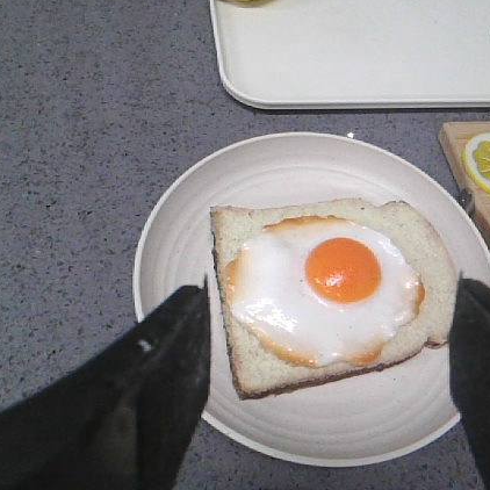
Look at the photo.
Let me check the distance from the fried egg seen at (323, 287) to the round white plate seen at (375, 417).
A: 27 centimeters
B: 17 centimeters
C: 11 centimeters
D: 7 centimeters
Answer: D
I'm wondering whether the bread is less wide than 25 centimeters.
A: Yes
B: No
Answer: A
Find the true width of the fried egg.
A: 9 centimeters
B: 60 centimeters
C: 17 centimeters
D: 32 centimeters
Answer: A
